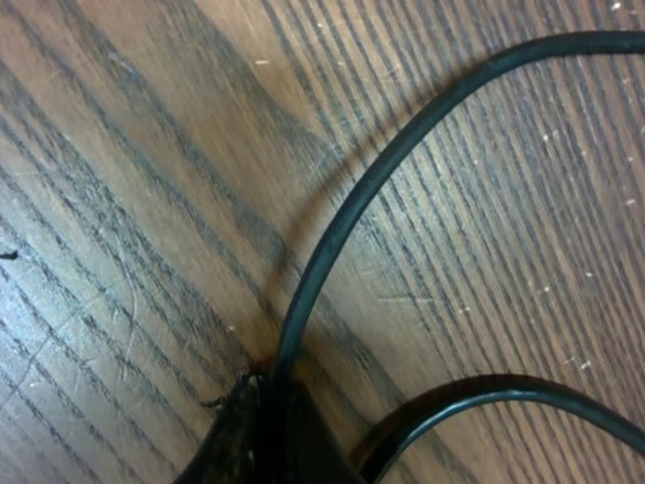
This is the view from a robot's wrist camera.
The range from the camera to point (237, 163) is 0.090 m.
In this image, the depth of point (282, 61) is roughly 0.089 m.
Point (624, 152) lies at roughly 0.104 m from the camera.
The image puts point (632, 200) at a depth of 0.106 m.
The distance between the lens and point (347, 24) is 0.090 m.
The image puts point (229, 63) at a depth of 0.087 m.
From the lens, point (333, 97) is about 0.091 m away.
